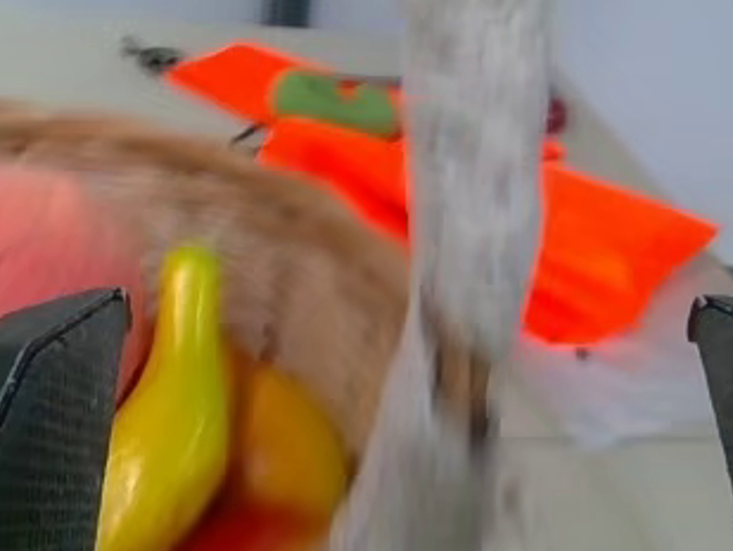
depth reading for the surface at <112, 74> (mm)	564
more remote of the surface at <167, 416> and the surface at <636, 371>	surface at <636, 371>
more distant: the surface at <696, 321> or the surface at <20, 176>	surface at <20, 176>
